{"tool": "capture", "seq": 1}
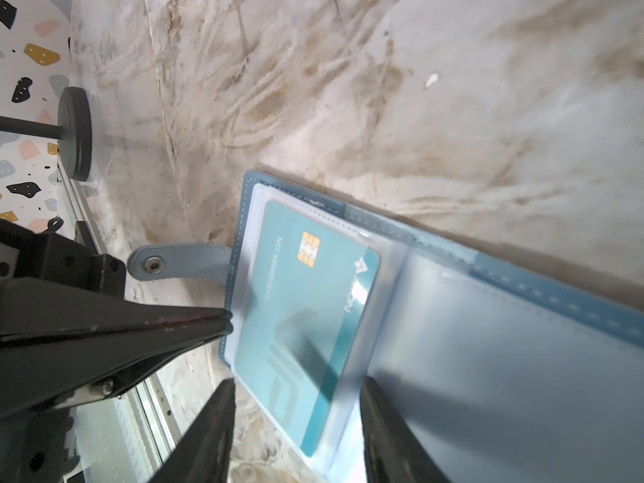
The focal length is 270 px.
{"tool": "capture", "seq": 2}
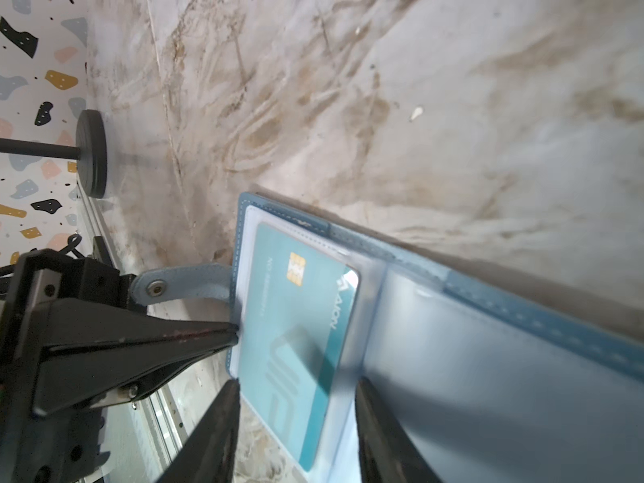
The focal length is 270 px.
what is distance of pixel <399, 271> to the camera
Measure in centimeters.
8.6 cm

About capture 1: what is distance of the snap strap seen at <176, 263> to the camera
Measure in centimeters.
13.0 cm

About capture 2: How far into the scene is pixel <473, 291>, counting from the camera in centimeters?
7.5 cm

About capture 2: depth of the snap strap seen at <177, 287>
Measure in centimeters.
13.7 cm

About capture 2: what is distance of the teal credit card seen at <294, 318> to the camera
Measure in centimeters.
10.9 cm

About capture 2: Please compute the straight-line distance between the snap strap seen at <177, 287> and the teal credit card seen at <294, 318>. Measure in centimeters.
7.2 cm

